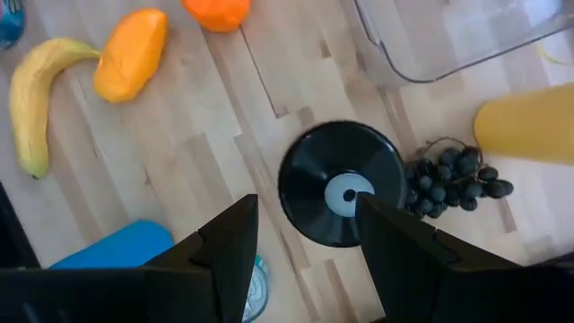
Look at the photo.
<question>To get to the black lid, what vertical direction in the photo does the yellow bottle need to move in?
Options: up | down</question>
<answer>down</answer>
<question>in this photo, which way does the black lid have to slide to end up at the yellow bottle: right or left?
Options: right | left</question>
<answer>right</answer>
<question>Would the gripper's fingertips be short of the black lid after a 0.9 cm push forward?
Options: No | Yes</question>
<answer>Yes</answer>
<question>The yellow bottle is fixed in place. Closer to the camera or farther from it: which way does the black lid have to go to reach it?
Options: farther | closer</question>
<answer>farther</answer>
